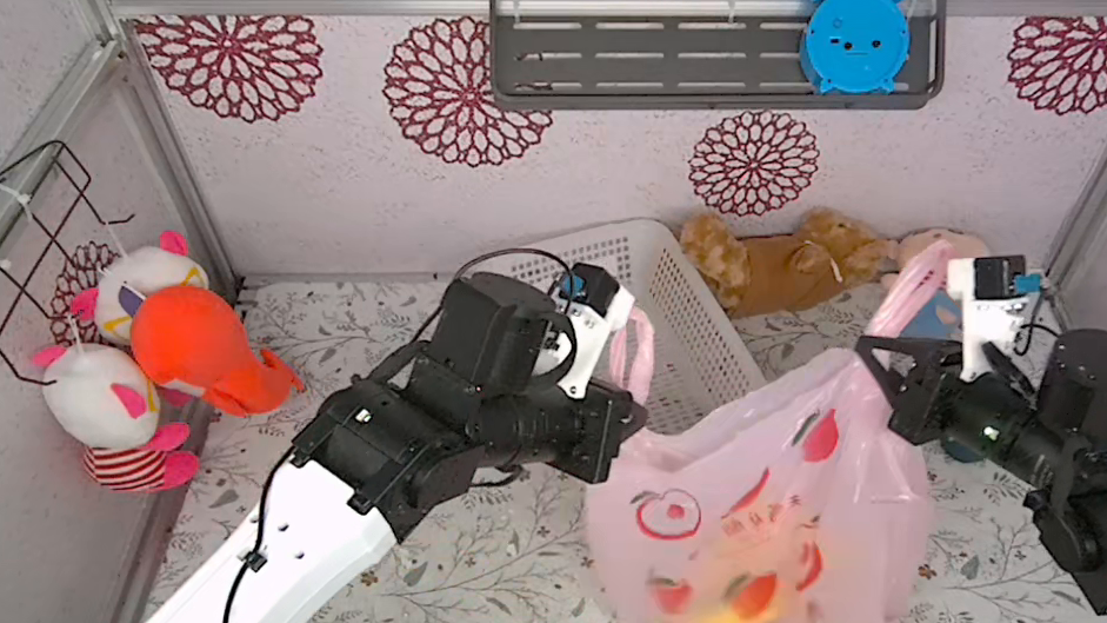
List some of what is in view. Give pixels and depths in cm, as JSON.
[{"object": "blue alarm clock", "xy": [857, 41], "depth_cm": 91.6}, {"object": "red plush toy", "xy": [202, 342], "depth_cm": 88.8}, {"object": "brown teddy bear", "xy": [831, 251], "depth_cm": 113.6}]
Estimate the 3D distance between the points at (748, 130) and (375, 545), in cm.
80.8
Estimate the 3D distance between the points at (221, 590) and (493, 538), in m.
0.56
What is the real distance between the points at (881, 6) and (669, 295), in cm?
42.3
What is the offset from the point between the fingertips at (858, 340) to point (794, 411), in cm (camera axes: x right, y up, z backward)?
-5.1, -6.0, -0.8
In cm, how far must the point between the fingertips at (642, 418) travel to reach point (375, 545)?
27.9
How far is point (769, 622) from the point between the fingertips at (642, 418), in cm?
28.1
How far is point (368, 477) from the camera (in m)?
0.47
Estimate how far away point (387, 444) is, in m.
0.48
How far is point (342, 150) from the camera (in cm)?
111.6
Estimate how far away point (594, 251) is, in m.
1.16
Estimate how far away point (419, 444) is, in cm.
47.8
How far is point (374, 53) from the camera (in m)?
1.02
